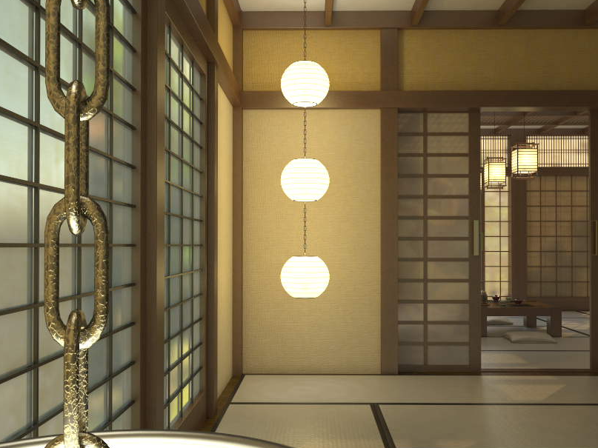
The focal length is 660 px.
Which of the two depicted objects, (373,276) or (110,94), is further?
(373,276)

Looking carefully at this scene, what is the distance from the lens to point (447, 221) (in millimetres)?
5643

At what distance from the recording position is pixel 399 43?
18.3ft

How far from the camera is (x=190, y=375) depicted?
3687mm

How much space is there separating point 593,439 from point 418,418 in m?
0.99

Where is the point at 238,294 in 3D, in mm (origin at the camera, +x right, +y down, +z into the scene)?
(-496, 583, 5434)

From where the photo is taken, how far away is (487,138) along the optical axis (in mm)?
10870

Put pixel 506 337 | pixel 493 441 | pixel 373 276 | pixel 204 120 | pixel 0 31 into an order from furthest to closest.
1. pixel 506 337
2. pixel 373 276
3. pixel 204 120
4. pixel 493 441
5. pixel 0 31

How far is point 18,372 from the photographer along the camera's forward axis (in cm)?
153

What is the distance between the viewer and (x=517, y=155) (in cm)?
699

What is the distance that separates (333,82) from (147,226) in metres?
3.31

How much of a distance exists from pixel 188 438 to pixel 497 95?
5.58 metres

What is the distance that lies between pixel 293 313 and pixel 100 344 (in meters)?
3.44

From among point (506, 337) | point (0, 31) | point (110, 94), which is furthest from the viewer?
point (506, 337)

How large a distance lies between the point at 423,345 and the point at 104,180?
13.1 feet

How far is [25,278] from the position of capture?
1.60 m

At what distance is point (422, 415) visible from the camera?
4.11 m

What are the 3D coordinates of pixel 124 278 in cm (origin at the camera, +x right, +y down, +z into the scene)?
(-64, 20, 243)

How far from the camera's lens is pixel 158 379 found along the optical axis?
2638 millimetres

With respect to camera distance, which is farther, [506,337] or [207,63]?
[506,337]

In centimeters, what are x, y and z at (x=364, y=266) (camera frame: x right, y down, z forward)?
(55, 36, 552)

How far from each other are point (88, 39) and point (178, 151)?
4.43 feet
